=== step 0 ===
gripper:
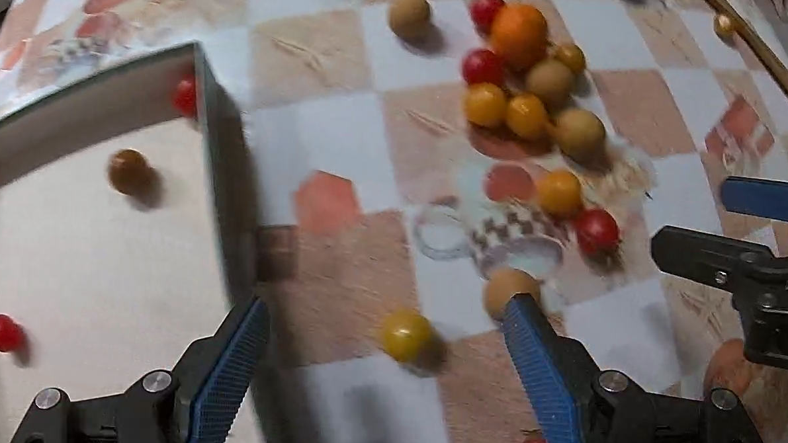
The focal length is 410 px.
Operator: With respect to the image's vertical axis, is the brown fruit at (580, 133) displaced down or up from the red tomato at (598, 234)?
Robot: Up.
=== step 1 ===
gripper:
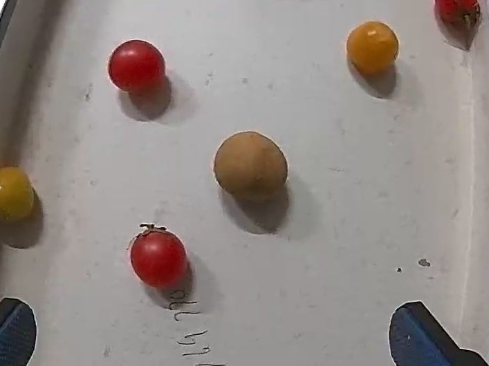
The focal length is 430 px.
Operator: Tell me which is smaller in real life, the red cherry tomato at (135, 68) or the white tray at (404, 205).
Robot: The red cherry tomato.
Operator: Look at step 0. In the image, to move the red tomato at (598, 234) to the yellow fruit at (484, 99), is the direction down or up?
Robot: Up.
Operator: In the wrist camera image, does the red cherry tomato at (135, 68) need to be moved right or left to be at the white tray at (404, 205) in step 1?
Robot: Right.
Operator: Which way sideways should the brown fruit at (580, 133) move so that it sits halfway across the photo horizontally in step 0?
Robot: Left.
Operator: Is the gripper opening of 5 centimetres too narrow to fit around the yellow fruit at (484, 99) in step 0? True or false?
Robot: False.
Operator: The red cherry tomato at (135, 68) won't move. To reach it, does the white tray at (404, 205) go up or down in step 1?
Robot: Up.
